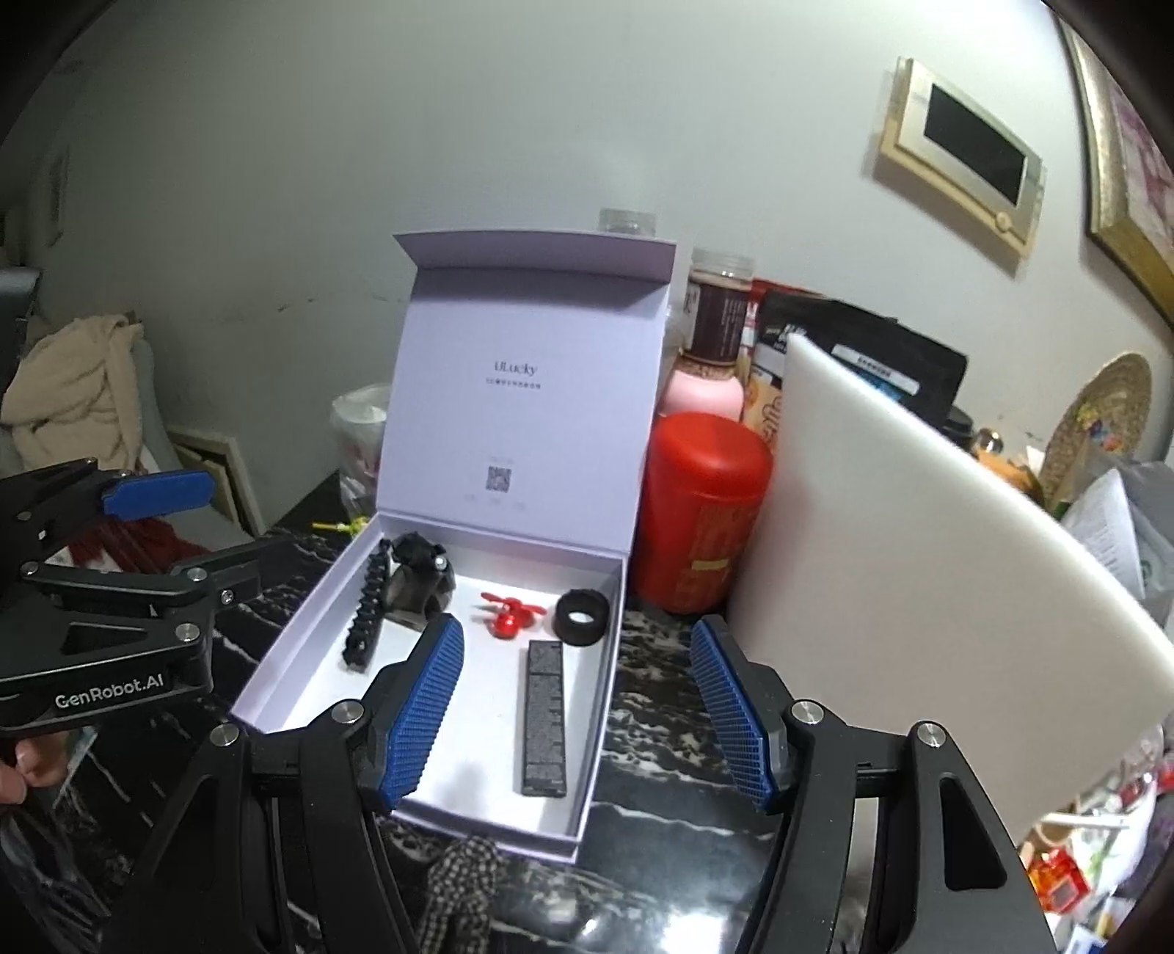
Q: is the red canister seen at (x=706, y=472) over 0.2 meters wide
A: no
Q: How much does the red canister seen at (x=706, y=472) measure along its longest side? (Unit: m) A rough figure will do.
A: About 0.17 meters.
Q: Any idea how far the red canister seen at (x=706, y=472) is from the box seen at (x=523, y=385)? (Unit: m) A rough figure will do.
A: About 0.16 meters apart.
